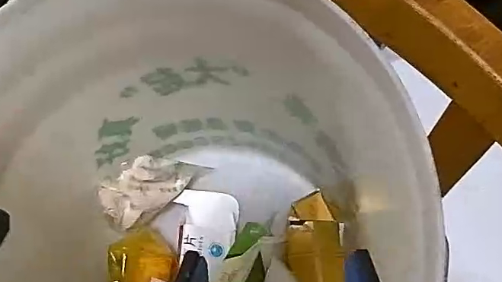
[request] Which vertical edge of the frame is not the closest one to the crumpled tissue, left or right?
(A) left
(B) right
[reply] (B)
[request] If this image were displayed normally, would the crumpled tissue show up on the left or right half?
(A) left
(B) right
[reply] (A)
